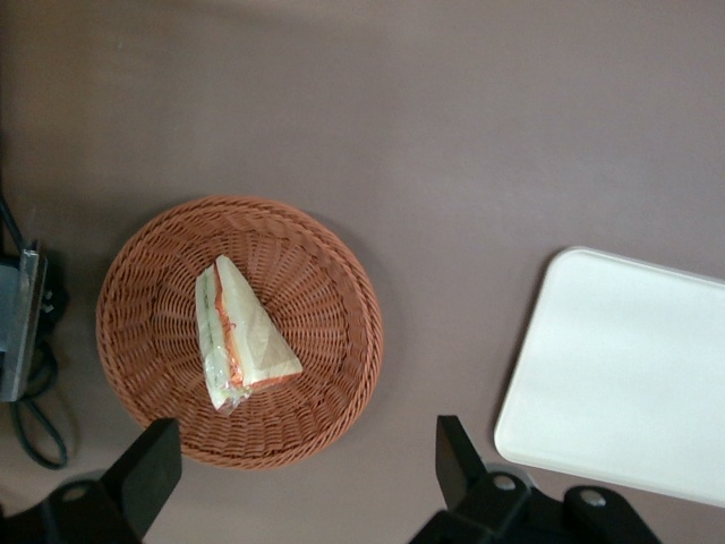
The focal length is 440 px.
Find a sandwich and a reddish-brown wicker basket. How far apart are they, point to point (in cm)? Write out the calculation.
Sandwich: pixel (247, 357), depth ≈ 38.7 cm
Reddish-brown wicker basket: pixel (308, 280), depth ≈ 47.7 cm
Gap across the image ≈ 8.0 cm
Depth gap = 47.7 - 38.7 = 9.0 cm
Total distance = √(gap across the image² + depth gap²) = √(8.0² + 9.0²) = 12.0 cm
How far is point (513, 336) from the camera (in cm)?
50.8
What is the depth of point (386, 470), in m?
0.542
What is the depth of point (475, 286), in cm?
49.6
